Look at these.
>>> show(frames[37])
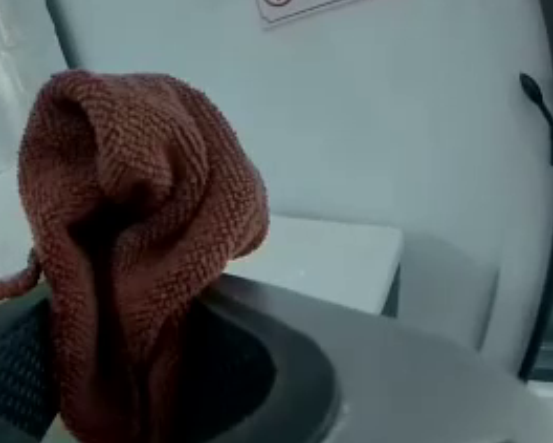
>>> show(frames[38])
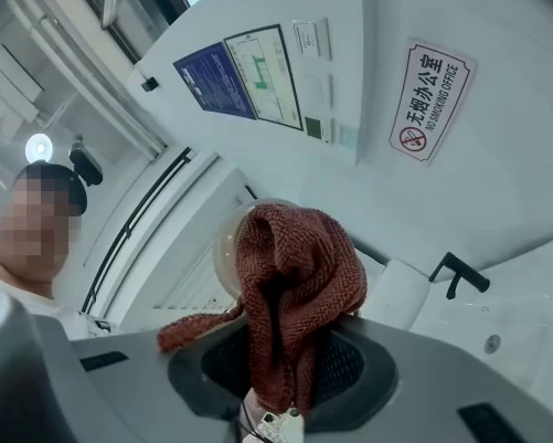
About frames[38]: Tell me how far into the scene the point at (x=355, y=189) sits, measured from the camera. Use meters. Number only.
0.603

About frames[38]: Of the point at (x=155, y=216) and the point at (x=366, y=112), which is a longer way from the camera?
point at (x=155, y=216)

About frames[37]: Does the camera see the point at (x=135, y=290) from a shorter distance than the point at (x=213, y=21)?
yes

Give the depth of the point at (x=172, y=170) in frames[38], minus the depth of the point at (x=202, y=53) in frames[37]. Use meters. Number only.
1.564

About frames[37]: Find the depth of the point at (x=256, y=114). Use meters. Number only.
0.619

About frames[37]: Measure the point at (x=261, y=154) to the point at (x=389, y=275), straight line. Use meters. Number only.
0.323

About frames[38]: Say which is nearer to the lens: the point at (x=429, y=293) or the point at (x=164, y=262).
point at (x=429, y=293)

